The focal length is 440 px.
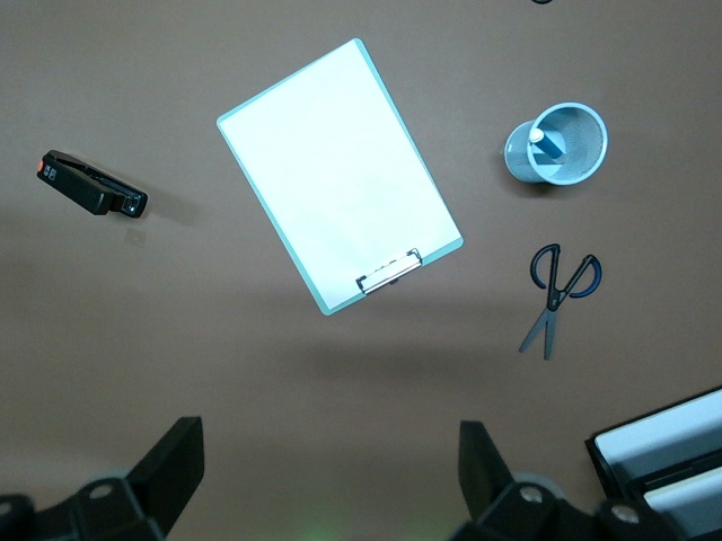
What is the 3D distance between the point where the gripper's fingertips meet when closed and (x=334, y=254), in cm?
45.6

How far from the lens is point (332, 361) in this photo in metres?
0.63

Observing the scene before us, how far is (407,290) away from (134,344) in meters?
0.41

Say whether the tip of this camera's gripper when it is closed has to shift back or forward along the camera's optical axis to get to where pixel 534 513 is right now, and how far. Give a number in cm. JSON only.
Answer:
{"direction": "back", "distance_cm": 6.6}

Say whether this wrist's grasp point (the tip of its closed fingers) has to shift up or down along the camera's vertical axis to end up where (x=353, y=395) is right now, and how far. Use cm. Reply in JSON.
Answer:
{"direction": "down", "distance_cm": 12.0}

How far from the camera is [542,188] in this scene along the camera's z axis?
590 mm

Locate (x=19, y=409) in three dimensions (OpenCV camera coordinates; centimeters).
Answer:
(-52.6, 21.1, 66.2)

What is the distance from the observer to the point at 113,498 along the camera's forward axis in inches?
4.06

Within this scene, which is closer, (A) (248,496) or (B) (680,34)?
(B) (680,34)

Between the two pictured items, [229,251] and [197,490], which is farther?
[197,490]

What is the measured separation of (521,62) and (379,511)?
2.210ft

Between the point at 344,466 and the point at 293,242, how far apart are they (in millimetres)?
343

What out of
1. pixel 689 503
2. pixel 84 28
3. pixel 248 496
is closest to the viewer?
pixel 689 503

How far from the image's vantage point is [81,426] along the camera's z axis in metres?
0.66

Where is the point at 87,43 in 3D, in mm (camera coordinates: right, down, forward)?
(-373, -310, 584)

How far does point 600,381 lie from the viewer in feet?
2.04

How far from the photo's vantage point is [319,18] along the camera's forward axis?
57.0 centimetres

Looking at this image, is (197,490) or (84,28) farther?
(197,490)

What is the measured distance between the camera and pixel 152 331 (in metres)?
0.64

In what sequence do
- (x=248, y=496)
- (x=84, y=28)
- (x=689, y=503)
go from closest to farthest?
(x=689, y=503)
(x=84, y=28)
(x=248, y=496)

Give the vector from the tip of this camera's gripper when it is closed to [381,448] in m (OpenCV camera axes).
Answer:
(0.038, 0.203, 0.486)

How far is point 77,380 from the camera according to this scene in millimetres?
652

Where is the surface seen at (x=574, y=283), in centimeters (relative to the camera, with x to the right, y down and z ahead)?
(29.2, 1.5, 60.2)

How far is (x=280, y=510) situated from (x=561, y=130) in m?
0.68

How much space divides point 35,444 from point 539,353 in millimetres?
775

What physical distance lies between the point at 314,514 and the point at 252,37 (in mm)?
696

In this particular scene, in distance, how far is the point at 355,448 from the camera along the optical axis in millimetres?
651
